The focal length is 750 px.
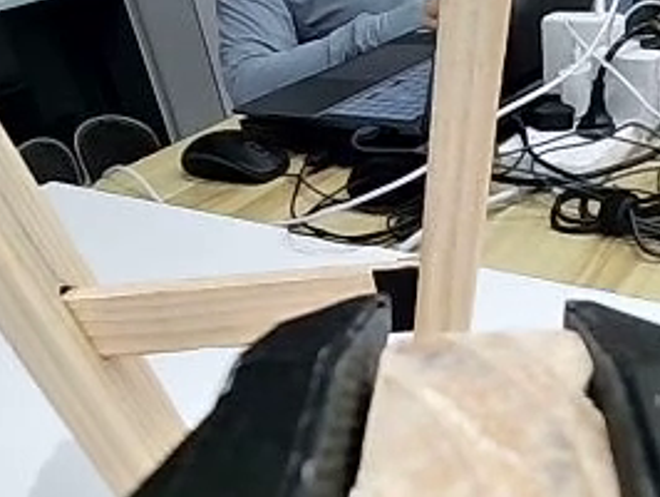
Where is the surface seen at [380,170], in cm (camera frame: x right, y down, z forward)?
(4.2, -6.3, 61.0)

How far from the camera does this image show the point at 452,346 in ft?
0.278

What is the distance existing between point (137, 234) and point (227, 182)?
113 mm

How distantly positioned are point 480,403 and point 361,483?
1.5 cm

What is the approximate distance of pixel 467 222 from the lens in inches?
7.33

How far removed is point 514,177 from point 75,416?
410 millimetres

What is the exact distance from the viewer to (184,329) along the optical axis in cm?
23.0

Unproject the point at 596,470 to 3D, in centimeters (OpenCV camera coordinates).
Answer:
(2.5, 2.1, 6.7)

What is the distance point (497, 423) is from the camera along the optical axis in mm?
74

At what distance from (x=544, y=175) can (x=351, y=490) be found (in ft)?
1.708

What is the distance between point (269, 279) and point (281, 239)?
0.328 meters

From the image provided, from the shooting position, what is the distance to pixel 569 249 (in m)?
0.470

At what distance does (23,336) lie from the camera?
0.225 m

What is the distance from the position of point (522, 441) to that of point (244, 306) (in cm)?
15.8

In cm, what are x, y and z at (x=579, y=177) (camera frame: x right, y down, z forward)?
(18.6, -5.4, 54.3)

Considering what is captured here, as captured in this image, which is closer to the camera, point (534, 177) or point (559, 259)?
point (559, 259)

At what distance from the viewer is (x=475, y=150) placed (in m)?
0.180

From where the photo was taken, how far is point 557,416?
73mm

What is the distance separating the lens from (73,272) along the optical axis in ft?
0.770
